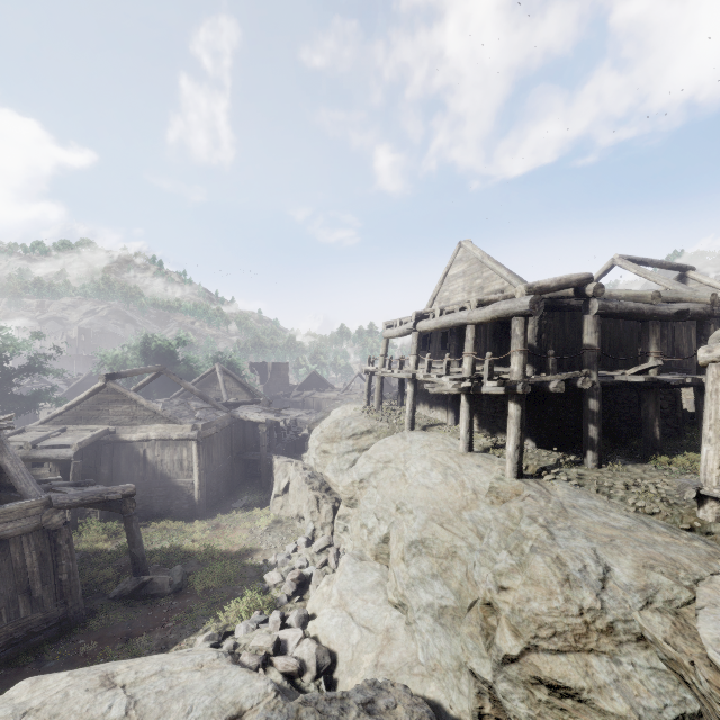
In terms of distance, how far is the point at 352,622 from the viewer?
881 centimetres

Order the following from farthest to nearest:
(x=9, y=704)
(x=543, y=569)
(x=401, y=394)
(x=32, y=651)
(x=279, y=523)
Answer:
1. (x=401, y=394)
2. (x=279, y=523)
3. (x=32, y=651)
4. (x=9, y=704)
5. (x=543, y=569)

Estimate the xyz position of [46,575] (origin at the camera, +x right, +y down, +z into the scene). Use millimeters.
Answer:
(-8649, 5947, 9938)

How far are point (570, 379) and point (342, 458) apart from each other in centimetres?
1062

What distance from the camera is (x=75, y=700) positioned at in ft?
20.7

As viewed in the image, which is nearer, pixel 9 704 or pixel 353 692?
pixel 353 692

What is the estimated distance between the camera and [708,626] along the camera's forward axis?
419cm

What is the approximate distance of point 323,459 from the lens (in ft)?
59.7

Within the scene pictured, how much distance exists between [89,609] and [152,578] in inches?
69.9

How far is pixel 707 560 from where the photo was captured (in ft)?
18.8

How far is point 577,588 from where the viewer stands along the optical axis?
18.1 ft

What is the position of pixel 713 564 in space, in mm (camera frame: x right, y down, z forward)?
(5548, 3202, 5645)

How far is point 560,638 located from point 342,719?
3377 millimetres

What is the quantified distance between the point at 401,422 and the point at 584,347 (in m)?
8.97

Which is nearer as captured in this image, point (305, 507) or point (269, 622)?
point (269, 622)

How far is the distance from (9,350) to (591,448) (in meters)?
36.5

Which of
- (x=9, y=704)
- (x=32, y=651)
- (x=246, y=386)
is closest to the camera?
(x=9, y=704)

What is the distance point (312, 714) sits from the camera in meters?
5.04

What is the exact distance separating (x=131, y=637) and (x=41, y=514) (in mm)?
4187

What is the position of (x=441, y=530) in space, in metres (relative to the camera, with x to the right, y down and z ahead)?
(2.08, 4.34, 9.17)

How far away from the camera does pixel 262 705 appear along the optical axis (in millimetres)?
6410

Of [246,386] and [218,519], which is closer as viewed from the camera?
[218,519]

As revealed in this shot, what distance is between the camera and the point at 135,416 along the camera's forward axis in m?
19.3
